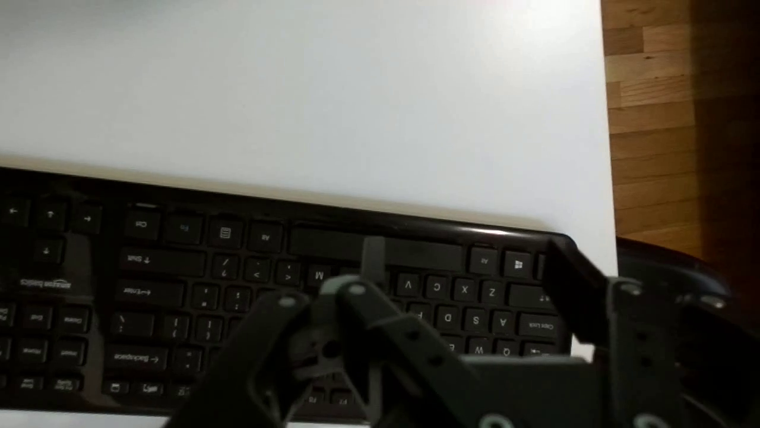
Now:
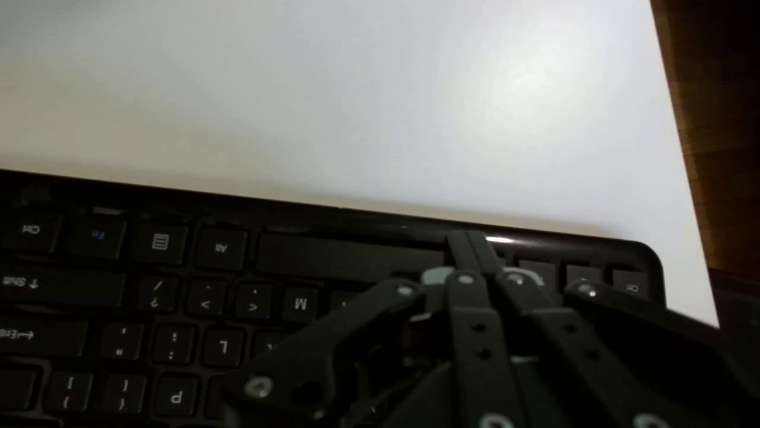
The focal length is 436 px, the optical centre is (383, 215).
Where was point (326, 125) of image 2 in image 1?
[338, 142]
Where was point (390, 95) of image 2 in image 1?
[386, 118]
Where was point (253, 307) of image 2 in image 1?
[288, 277]
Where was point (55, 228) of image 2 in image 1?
[156, 223]
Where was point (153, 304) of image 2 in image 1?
[223, 274]
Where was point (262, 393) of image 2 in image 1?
on the gripper
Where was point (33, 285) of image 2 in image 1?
[146, 261]
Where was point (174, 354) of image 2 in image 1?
[238, 306]
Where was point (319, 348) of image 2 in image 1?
on the gripper
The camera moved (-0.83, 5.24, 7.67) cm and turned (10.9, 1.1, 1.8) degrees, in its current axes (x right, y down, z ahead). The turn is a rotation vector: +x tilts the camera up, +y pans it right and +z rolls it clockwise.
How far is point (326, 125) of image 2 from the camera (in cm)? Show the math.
In image 1: (338, 142)
Lens distortion: small
Without the rotation = (338, 142) rotated by (-10.9, -1.1, -1.8) degrees = (329, 227)
Disparity in y = 227 - 125 = 102 px
Pixels from centre = 227 - 215 = 12 px
Depth = (focal length * move down - pixels from centre * move ahead) / disparity = (436 * 5.24 - 12 * 7.67) / 102 = (2284.64 - 92.04) / 102 = 2192.6 / 102 = 21.5 cm
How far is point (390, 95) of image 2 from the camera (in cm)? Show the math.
In image 1: (386, 118)
Lens distortion: small
Without the rotation = (386, 118) rotated by (-10.9, -1.1, -1.8) degrees = (376, 203)
Disparity in y = 203 - 95 = 108 px
Pixels from centre = 203 - 215 = -12 px
Depth = (focal length * move down - pixels from centre * move ahead) / disparity = (436 * 5.24 - (-12) * 7.67) / 108 = (2284.64 - (-92.04)) / 108 = 2376.68 / 108 = 22.0 cm
